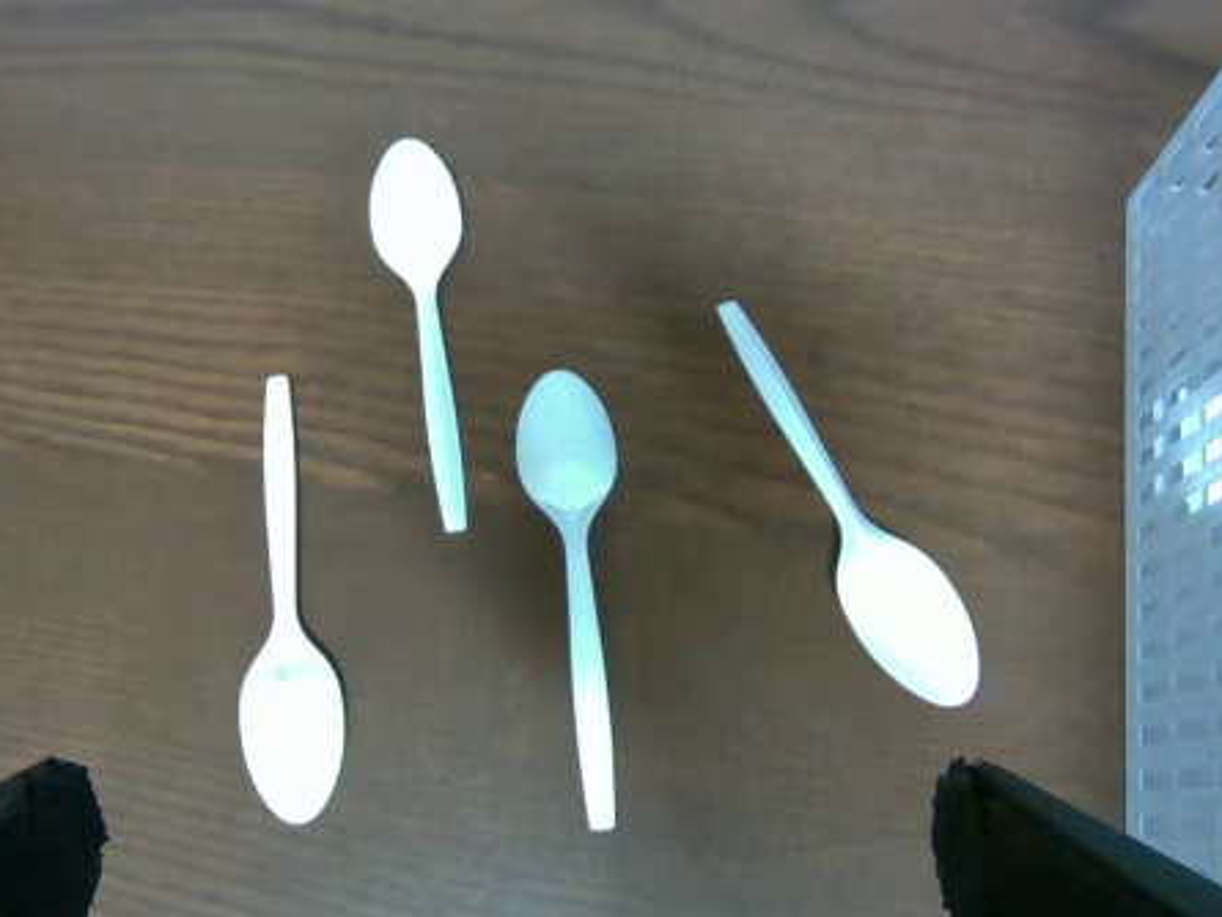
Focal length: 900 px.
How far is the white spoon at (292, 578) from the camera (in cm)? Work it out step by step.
Real size ≈ 15.5 cm
Endpoints: (292, 410), (292, 822)
Size in pixels = 822 - 410 = 412 px
Distance from the camera = focal length × real size / size in pixels = 900 × 15.5 / 412 = 33.9 cm
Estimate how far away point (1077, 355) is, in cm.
33.3
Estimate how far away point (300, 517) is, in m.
0.342
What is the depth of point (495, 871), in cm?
29.4
